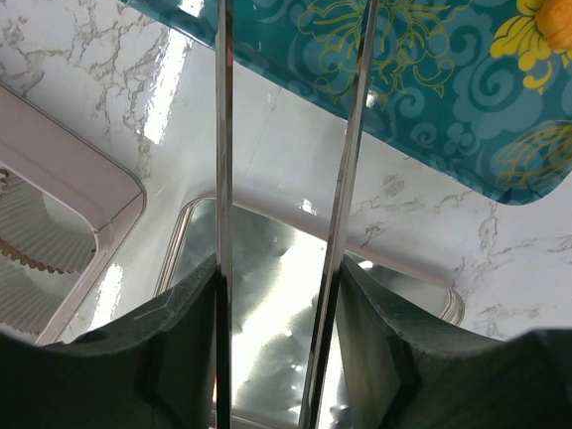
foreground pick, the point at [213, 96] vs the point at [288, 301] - The point at [213, 96]
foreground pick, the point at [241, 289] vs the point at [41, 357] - The point at [41, 357]
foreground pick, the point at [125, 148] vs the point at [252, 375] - The point at [125, 148]
